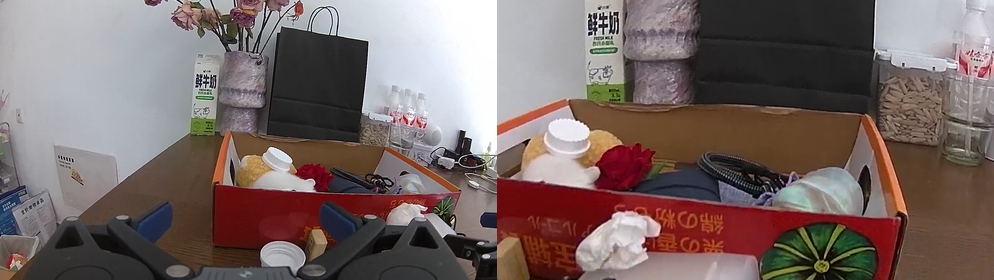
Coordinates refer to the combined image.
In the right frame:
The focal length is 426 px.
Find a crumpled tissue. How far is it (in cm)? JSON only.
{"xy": [618, 241], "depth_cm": 18.0}
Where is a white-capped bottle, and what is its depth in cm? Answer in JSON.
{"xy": [565, 138], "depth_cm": 31.9}
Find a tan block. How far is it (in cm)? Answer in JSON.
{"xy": [510, 265], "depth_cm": 22.5}
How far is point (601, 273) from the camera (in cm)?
19.0
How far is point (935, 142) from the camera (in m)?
0.57
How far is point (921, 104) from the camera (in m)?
0.56
